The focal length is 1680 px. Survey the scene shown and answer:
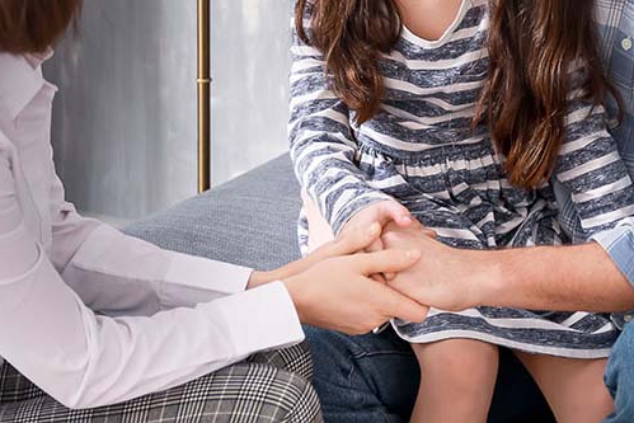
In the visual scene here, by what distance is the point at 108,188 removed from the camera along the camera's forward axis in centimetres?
357

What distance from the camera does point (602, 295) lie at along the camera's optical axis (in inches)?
69.1

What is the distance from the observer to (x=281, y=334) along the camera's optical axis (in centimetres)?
158

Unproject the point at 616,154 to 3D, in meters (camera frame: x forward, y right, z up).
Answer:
(1.89, 0.34, 0.06)

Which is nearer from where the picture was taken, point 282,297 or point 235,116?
point 282,297

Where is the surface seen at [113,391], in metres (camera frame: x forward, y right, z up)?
(1.50, -0.18, -0.16)

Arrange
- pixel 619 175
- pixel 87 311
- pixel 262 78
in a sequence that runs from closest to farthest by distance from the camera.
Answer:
1. pixel 87 311
2. pixel 619 175
3. pixel 262 78

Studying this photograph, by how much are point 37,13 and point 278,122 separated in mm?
1884

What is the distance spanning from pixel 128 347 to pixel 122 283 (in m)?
0.24

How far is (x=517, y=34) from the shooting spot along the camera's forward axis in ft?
6.21

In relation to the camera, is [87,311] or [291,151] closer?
[87,311]

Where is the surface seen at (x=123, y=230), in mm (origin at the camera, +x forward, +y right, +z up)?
(2145, -245, -24)

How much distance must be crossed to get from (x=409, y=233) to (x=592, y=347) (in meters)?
0.24

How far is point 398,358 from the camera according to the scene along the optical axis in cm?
190

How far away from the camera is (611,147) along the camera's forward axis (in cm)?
189

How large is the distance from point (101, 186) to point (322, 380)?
1.76 m

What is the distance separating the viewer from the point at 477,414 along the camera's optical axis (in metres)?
1.77

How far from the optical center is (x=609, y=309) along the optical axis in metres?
1.78

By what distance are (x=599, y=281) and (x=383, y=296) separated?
0.78 feet

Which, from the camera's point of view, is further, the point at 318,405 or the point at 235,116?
the point at 235,116

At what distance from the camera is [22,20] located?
1426 mm

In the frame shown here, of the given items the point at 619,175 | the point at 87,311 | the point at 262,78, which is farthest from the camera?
the point at 262,78

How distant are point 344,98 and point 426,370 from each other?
330mm
